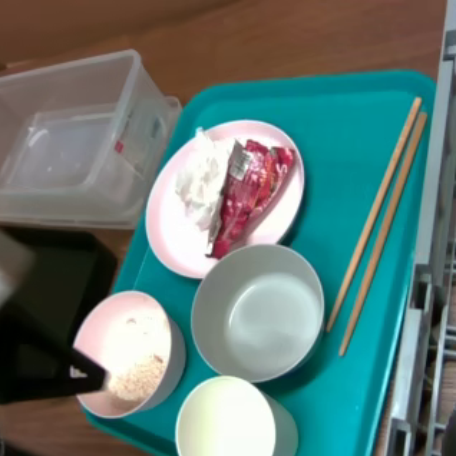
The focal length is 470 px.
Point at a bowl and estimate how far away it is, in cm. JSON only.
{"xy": [257, 307], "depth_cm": 43.5}
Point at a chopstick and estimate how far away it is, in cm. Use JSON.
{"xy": [364, 287], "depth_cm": 39.5}
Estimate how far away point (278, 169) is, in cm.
46.7
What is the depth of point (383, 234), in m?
0.41
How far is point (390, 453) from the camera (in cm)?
25.9
